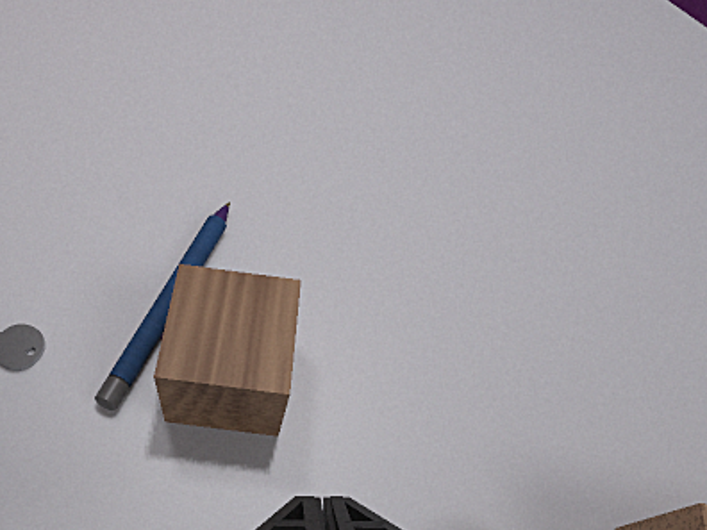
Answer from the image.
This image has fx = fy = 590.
- How much lateral travel brings the tool tip in line with the block seen at (227, 350)?
- To line the gripper up with the block seen at (227, 350), it needs to move 1.1 inches left.
- In the gripper frame, how far must I translate up or down so I'm aligned with the block seen at (227, 350)?
- In the eye-in-hand camera, the up/down gap between the gripper's aim and the block seen at (227, 350) is 1.1 inches up.
- how much further forward from fingertips to the pen
- In the pointing direction, the distance still to close between the jaws and the pen is 4.7 inches.
- To aim at the pen, where should the TCP go, across and up or down?
- For the TCP to aim directly at the pen, the required in-plane correction is 2.5 inches left and 1.4 inches up.
- To aim at the key, must I shift up or down in what my camera sees?
- In the camera picture, the jaws need to travel toward the key by going up.
- Of the surface at (209, 529) and the surface at (399, 193), which do my fingertips lie closer to?
- Of the surface at (209, 529) and the surface at (399, 193), the one the claw is nearest to is the surface at (209, 529).
